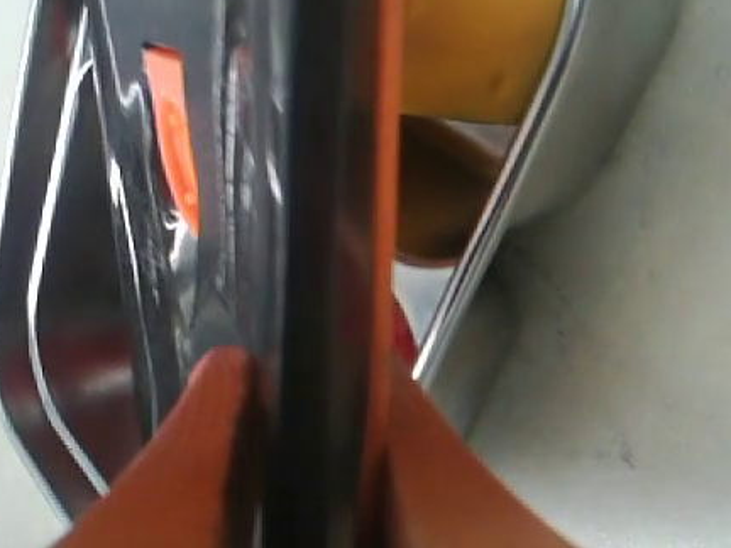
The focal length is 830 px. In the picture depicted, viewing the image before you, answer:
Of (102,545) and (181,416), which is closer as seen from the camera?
(102,545)

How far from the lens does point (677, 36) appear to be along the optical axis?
0.530ft

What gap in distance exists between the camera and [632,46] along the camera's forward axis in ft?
0.53

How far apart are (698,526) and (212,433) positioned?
0.398ft

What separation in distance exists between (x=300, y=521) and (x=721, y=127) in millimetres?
117

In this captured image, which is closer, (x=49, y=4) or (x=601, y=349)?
(x=601, y=349)

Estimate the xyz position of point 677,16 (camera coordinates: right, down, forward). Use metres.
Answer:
(0.059, -0.049, 0.161)

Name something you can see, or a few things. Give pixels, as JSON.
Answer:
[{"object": "cheese", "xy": [479, 43]}]

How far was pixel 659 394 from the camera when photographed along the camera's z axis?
0.18m

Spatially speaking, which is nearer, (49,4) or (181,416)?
(181,416)

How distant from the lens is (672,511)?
180mm

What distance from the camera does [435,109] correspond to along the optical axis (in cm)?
16.9

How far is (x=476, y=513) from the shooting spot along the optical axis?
81 millimetres

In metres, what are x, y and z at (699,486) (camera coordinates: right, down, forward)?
(0.065, 0.041, 0.175)

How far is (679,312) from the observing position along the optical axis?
0.558ft

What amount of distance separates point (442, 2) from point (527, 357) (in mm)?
83

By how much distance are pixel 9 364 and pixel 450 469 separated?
0.19 metres

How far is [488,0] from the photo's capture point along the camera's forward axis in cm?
16.2
